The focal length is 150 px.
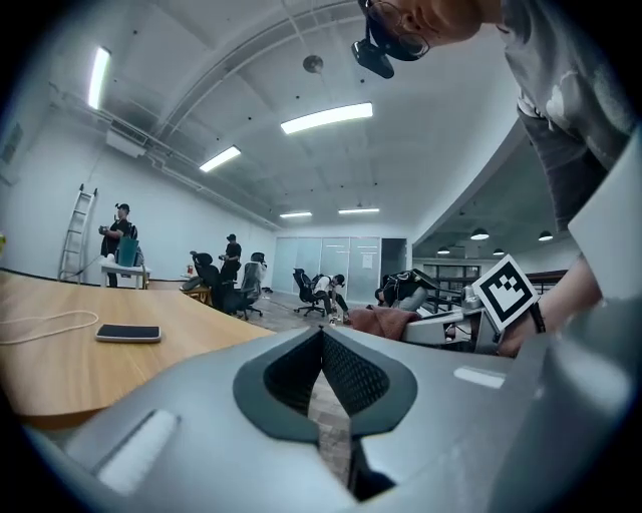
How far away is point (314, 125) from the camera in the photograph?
5.291 feet

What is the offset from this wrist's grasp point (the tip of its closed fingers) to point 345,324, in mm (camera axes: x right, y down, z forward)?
(488, 1294, 2587)

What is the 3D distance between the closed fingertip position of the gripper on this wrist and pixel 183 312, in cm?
65.2

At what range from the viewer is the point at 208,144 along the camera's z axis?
2647mm

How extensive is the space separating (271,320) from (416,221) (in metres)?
5.01

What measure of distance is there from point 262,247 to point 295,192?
8.420 ft

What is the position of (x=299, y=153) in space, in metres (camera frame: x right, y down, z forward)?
(-0.482, -2.410, 3.254)

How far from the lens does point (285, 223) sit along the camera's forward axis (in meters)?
6.46

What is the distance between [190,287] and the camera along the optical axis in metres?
1.24

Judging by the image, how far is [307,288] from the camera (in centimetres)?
323.5

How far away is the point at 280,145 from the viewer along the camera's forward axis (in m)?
2.99

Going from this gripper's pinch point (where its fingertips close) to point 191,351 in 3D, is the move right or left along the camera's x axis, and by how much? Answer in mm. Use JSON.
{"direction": "left", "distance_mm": 296}

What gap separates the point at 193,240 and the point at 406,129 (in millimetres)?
5560

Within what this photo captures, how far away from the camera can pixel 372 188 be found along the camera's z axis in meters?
4.45

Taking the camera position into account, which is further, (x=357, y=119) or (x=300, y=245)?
(x=300, y=245)

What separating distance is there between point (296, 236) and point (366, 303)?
370.6cm

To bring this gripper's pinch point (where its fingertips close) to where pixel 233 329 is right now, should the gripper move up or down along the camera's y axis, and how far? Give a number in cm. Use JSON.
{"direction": "down", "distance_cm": 19.0}

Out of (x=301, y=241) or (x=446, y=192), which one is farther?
(x=301, y=241)

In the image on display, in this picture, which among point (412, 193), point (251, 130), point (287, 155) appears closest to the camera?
point (251, 130)

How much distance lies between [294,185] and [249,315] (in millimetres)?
4003

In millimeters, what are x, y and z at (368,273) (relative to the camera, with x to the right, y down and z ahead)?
(1677, 672, 4997)

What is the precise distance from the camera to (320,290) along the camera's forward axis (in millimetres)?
2984

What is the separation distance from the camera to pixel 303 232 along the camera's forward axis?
6086mm

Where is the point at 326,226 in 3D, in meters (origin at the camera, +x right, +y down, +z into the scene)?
(0.273, -1.027, 5.787)

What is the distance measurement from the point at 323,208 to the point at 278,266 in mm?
3004

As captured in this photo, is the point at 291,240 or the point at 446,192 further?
the point at 291,240

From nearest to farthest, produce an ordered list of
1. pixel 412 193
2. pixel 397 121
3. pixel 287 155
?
pixel 397 121
pixel 287 155
pixel 412 193
